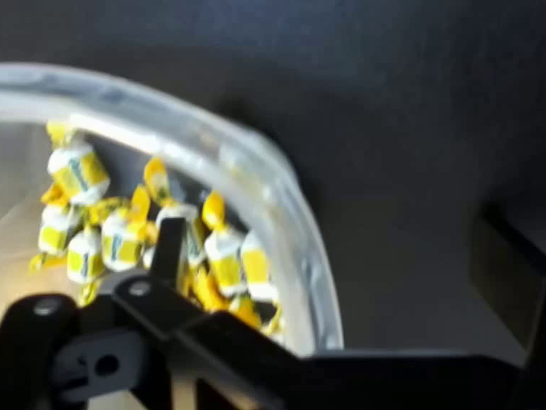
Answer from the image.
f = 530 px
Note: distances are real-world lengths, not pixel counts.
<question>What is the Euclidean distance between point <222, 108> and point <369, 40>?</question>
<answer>5.6 cm</answer>
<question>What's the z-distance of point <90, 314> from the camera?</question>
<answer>11.3 cm</answer>
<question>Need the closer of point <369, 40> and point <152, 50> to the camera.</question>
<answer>Point <369, 40></answer>
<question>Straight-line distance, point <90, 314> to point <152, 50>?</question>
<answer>10.7 cm</answer>
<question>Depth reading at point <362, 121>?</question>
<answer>16.8 cm</answer>
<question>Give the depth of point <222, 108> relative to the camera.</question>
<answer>18.5 cm</answer>
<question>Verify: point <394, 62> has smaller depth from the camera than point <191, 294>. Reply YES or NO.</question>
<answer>YES</answer>
